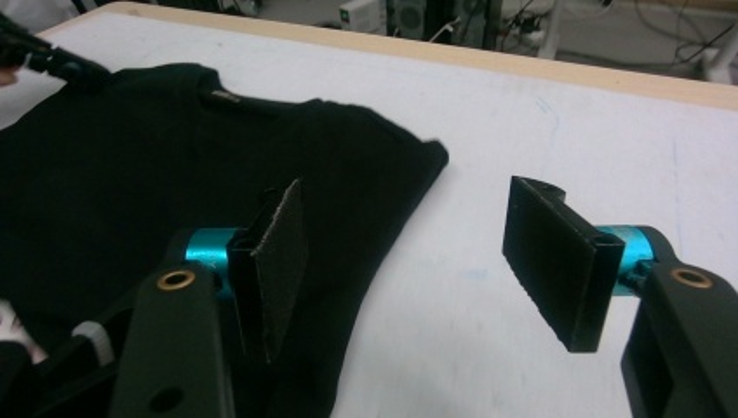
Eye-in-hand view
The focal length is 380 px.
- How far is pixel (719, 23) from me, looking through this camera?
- Approximately 1600 millimetres
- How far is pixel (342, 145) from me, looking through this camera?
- Approximately 250 millimetres
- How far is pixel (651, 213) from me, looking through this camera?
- Approximately 209 millimetres
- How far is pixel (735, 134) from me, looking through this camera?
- Approximately 245 millimetres
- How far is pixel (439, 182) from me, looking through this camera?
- Approximately 239 millimetres
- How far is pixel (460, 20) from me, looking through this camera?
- Approximately 1508 millimetres
